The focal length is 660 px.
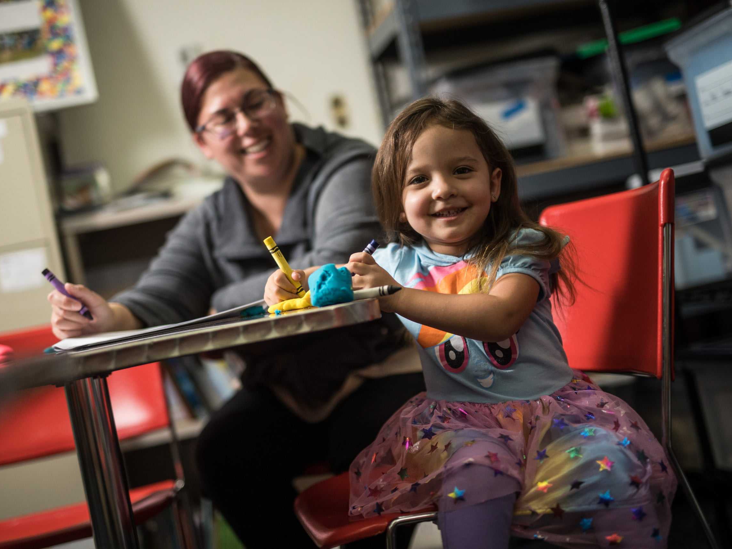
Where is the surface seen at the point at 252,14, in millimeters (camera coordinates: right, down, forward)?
(-407, -929, 2342)

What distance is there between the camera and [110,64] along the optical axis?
2262mm

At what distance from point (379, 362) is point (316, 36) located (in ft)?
5.18

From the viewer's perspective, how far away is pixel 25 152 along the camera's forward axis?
1857mm

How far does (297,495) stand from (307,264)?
45 centimetres

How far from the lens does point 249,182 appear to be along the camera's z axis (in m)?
1.36

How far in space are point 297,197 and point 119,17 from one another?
1.41 meters

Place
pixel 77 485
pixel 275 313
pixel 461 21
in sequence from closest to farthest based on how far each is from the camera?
pixel 275 313
pixel 77 485
pixel 461 21

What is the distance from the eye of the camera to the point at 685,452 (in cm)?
176

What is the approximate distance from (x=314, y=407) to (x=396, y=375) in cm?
16

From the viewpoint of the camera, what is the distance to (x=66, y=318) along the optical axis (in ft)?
3.28

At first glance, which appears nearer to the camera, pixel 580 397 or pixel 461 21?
pixel 580 397

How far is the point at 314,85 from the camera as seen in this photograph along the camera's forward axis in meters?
2.37

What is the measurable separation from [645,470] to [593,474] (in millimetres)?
60

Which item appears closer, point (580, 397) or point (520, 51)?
point (580, 397)

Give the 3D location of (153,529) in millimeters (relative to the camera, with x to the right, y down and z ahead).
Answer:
(-677, 811, 2075)

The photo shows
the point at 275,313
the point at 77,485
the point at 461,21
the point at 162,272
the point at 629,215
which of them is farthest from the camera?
the point at 461,21

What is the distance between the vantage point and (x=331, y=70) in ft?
7.82

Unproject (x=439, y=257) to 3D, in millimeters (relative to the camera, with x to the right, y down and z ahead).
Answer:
(103, -24, 922)

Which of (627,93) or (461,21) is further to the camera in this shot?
(461,21)

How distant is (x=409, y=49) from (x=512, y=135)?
0.41 metres

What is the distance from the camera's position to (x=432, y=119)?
34.9 inches

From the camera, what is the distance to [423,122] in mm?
885
